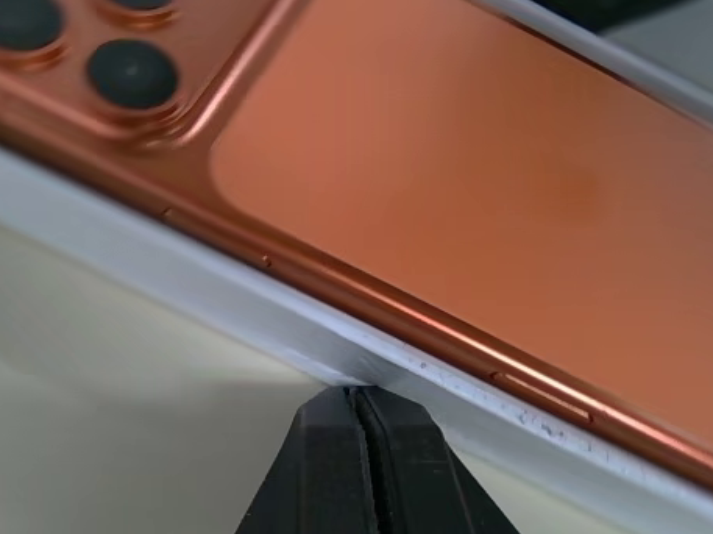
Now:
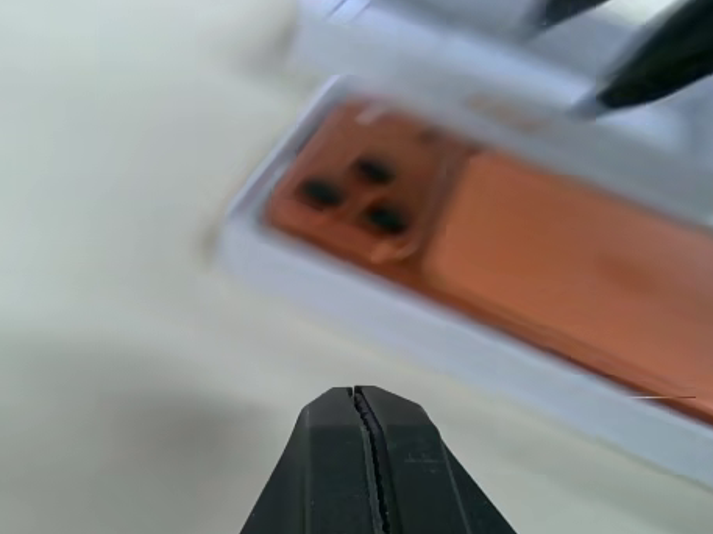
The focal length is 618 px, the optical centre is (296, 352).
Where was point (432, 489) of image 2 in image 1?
on the gripper
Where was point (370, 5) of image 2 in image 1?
out of view
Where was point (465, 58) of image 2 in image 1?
out of view
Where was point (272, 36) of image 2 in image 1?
out of view
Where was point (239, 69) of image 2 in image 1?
out of view
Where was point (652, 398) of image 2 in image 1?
moved
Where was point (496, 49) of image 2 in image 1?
out of view
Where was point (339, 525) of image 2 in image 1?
on the gripper
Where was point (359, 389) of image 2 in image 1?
on the gripper
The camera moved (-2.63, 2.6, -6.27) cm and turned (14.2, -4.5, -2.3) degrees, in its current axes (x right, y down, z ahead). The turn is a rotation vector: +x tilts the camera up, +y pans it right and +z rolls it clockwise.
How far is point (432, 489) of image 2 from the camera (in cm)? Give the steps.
In image 1: it moves with the camera, so can't triangulate
Depth ≈ 6.7 cm
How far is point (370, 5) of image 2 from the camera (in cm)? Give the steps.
In image 1: out of view, so can't triangulate
Depth ≈ 27.6 cm
